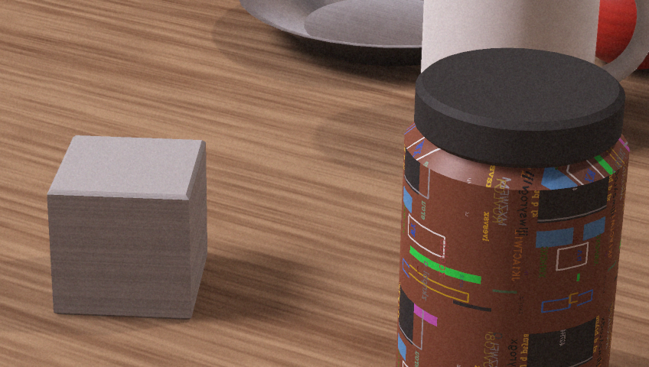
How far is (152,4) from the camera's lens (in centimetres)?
95.8

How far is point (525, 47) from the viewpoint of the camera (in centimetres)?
75.3

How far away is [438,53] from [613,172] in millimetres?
243

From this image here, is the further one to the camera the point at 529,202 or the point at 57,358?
the point at 57,358

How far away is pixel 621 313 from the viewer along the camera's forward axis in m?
0.660

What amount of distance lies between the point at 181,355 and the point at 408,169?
12.5 cm

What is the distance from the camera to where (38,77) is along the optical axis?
86.1 centimetres

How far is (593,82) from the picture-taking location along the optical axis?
552mm

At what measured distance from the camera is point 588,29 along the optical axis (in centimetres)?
76.7

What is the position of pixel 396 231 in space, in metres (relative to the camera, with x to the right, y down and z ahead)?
(0.029, 0.019, 0.718)

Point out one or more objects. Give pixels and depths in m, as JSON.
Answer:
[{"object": "cube", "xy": [128, 227], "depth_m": 0.634}]

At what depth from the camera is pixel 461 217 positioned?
0.537 metres

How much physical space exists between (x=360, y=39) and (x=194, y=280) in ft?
0.923

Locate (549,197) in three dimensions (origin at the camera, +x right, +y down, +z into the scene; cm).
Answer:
(6.7, 0.4, 52.9)

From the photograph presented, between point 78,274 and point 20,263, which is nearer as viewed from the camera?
point 78,274

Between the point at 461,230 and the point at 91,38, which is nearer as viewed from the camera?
the point at 461,230

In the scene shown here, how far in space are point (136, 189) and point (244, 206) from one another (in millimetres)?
110

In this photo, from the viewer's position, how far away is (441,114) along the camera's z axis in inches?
20.98
